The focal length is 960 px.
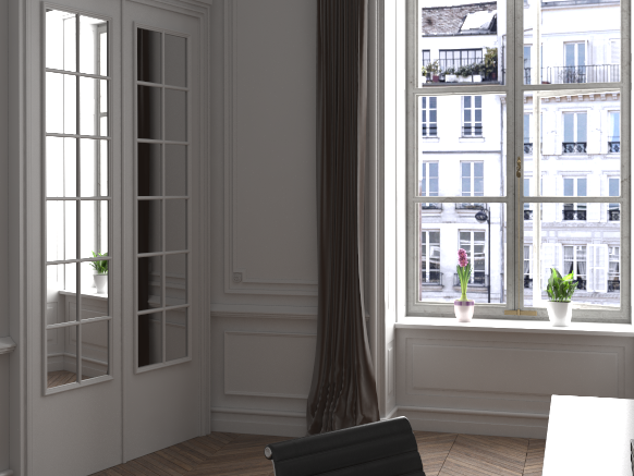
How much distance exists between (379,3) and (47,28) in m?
2.03

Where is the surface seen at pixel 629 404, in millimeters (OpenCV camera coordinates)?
(1155, 615, 3608)

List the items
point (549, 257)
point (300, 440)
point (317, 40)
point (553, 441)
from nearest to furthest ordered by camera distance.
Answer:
1. point (300, 440)
2. point (553, 441)
3. point (317, 40)
4. point (549, 257)

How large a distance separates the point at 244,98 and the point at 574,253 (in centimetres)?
425

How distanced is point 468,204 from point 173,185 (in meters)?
4.15

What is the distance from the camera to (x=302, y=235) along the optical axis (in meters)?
6.05

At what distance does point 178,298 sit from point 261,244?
0.64 m

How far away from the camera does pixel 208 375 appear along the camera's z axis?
6139 millimetres

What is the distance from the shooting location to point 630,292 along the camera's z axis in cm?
621

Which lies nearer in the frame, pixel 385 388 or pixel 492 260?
pixel 385 388

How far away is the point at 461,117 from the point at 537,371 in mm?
3753

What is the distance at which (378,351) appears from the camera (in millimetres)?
5932

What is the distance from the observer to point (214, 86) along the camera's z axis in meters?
6.16

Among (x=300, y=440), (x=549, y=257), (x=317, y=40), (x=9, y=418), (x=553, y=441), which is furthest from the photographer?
(x=549, y=257)

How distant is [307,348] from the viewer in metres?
6.07

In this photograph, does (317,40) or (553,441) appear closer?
(553,441)

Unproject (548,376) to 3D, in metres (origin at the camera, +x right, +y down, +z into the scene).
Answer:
(1.44, 0.86, 6.04)

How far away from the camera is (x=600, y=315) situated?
20.5ft

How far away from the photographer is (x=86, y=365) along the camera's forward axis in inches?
206

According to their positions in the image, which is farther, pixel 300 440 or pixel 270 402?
pixel 270 402

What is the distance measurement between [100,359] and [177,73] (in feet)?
5.84

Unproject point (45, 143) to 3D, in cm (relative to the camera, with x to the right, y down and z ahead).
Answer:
(-140, -49, 492)

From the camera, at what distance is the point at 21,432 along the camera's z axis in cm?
482
